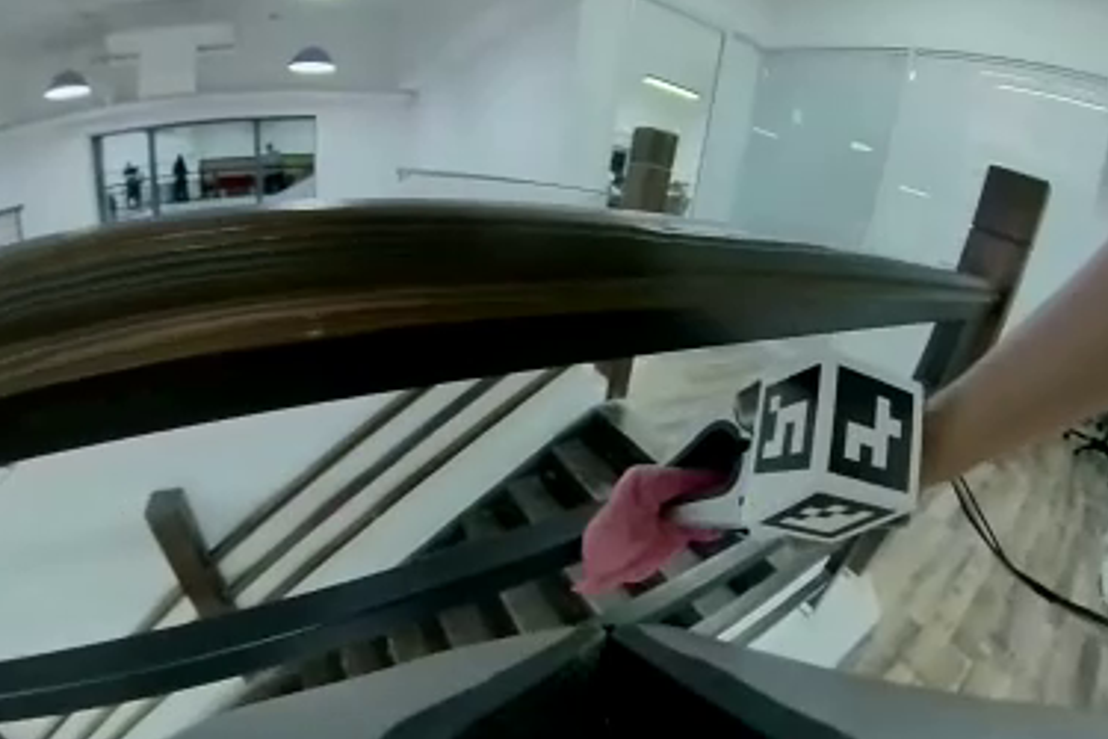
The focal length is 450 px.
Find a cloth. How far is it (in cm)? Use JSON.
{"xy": [630, 539], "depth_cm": 34.0}
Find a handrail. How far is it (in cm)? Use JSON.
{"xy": [217, 314], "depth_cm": 13.9}
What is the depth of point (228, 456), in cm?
147.4
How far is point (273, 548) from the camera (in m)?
1.70
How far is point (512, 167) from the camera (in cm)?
330.4
